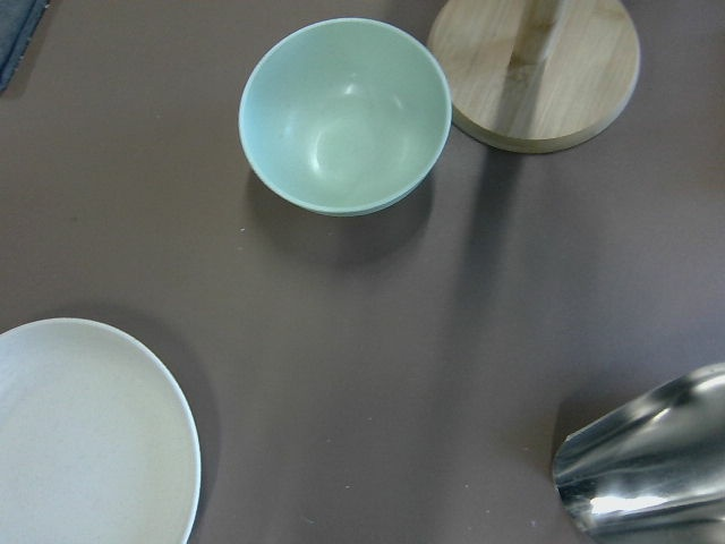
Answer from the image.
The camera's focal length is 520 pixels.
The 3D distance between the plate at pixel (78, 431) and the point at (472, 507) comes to 26.1 centimeters.
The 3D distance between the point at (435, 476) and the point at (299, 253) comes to 16.7 centimeters.
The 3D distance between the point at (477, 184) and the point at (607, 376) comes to 14.6 centimeters.
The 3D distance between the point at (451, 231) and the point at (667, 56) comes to 19.0 centimeters.
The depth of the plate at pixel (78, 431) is 35.0 centimeters.
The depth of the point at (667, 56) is 35.3 centimeters.
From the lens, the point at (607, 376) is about 31.8 centimeters away.
